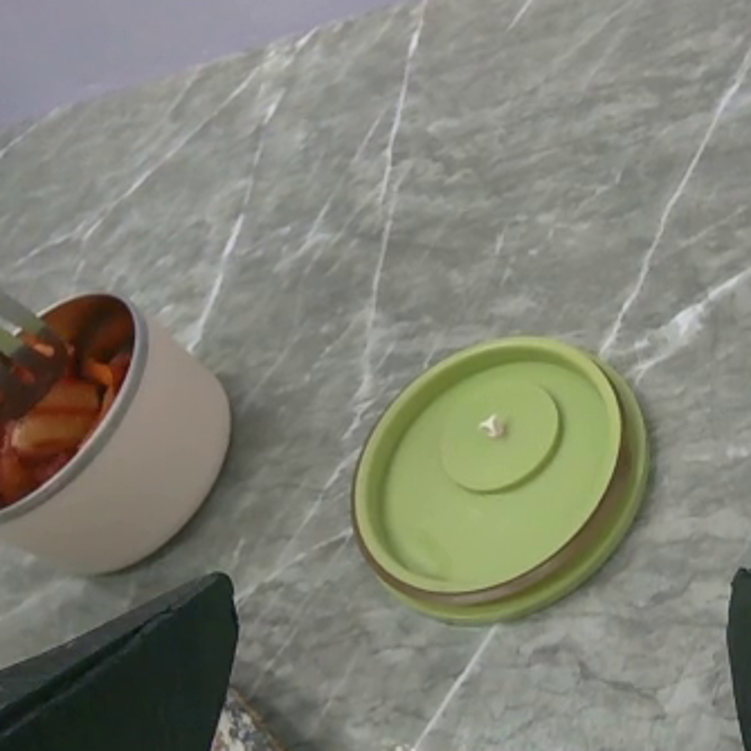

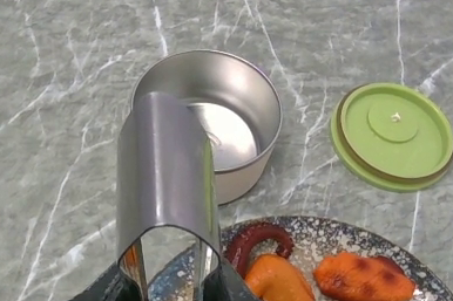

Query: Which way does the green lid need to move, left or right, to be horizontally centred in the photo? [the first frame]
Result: left
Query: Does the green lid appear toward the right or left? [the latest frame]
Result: right
